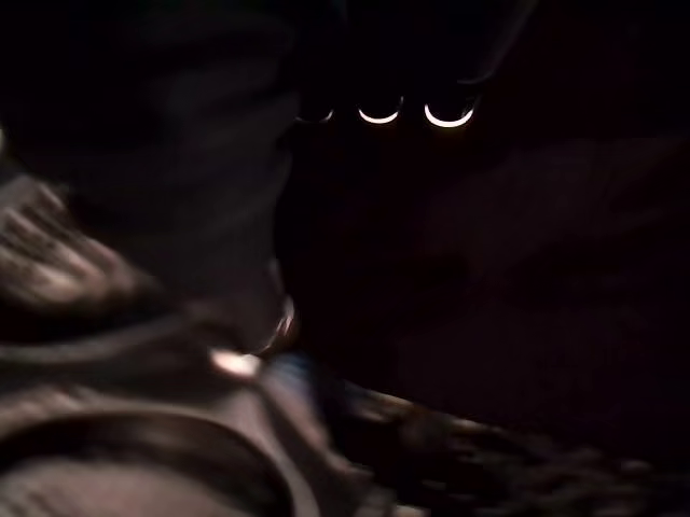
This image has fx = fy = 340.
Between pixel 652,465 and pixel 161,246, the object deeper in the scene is pixel 652,465.
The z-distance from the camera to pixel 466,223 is 4.9 inches.
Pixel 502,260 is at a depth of 5.0 inches.
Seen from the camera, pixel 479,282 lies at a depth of 5.2 inches.
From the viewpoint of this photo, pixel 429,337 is 5.4 inches away.
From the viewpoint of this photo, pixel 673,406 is 4.6 inches away.
